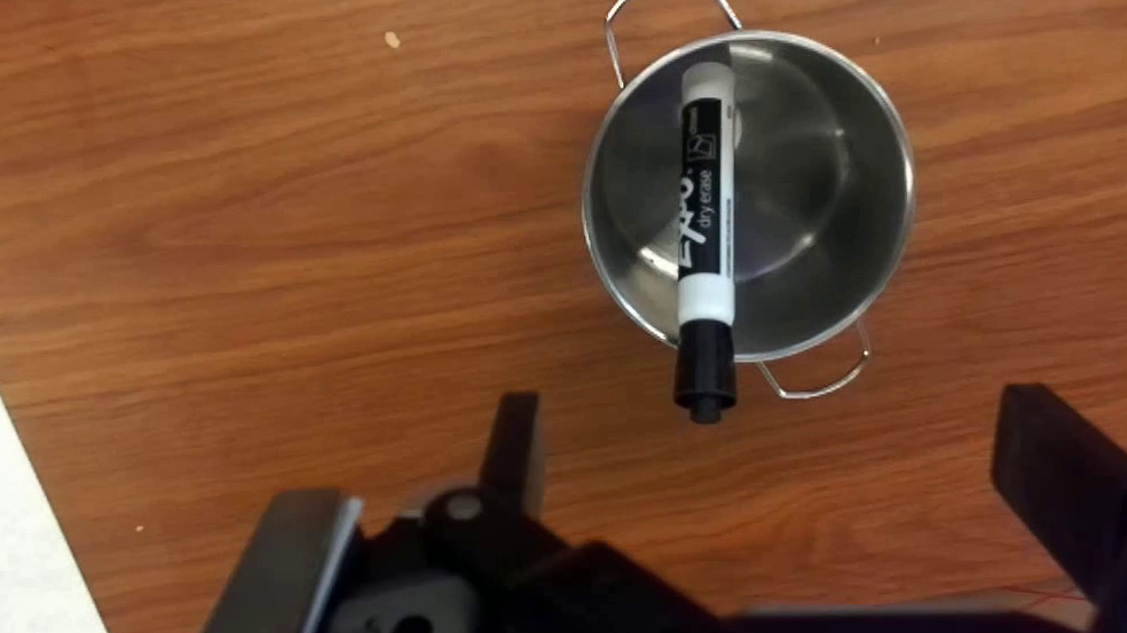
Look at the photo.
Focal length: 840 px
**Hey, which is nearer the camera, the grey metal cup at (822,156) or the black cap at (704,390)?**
the black cap

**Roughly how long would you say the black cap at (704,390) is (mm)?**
29 mm

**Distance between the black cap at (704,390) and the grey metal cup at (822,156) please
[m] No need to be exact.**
0.12 m

